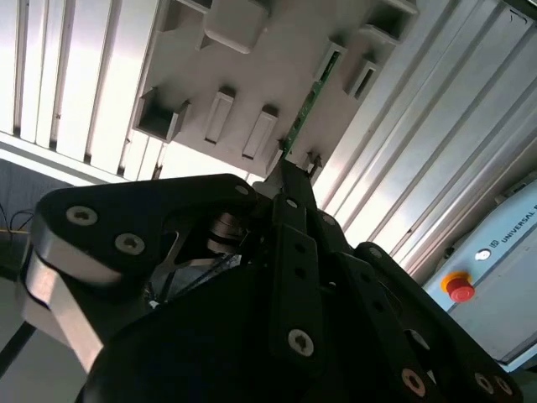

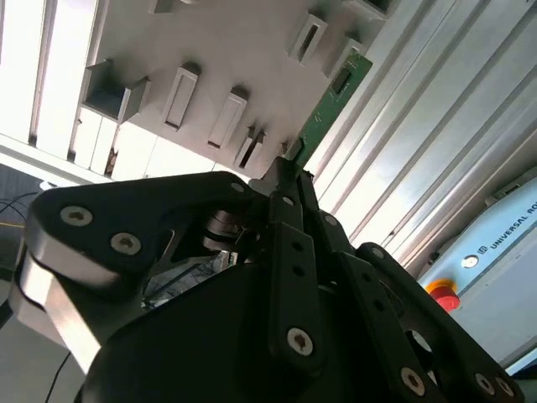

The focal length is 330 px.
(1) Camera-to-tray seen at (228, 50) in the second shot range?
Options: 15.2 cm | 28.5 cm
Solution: 28.5 cm
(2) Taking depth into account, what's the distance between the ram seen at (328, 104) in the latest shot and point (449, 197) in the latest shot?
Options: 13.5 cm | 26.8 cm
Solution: 26.8 cm
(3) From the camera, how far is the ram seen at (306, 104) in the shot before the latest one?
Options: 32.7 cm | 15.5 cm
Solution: 32.7 cm
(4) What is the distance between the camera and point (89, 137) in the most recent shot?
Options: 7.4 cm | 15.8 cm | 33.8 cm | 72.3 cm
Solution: 33.8 cm
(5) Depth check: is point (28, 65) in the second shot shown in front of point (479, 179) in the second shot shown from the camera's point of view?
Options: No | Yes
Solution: Yes
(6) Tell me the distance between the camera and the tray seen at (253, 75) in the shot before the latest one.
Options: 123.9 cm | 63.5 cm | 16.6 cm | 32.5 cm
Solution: 32.5 cm
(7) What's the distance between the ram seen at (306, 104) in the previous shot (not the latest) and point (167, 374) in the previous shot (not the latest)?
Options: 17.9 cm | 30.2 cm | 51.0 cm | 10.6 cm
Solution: 30.2 cm
